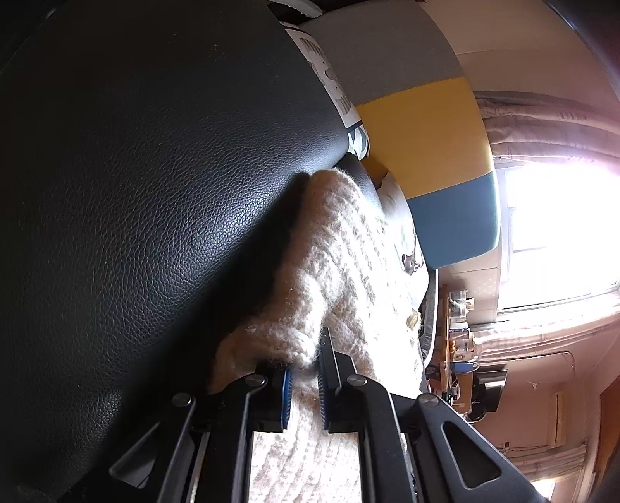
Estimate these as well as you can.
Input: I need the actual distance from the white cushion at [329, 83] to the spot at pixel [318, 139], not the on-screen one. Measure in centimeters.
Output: 42.9 cm
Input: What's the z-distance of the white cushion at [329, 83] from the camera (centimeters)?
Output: 46.9 cm
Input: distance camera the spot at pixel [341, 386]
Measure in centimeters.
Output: 7.9 cm
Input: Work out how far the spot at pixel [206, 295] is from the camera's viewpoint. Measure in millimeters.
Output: 109 mm
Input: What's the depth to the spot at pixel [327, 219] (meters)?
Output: 0.160 m
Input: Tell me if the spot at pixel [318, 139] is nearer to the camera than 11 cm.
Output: no
